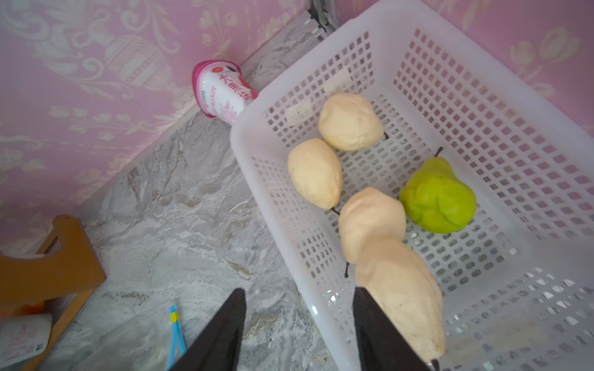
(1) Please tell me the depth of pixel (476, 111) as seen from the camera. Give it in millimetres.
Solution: 223 millimetres
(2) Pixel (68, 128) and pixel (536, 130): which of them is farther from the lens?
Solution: pixel (68, 128)
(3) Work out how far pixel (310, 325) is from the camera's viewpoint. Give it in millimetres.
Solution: 294 millimetres
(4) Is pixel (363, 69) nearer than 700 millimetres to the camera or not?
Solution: yep
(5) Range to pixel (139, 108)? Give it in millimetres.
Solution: 405 millimetres
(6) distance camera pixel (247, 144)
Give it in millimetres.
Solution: 264 millimetres
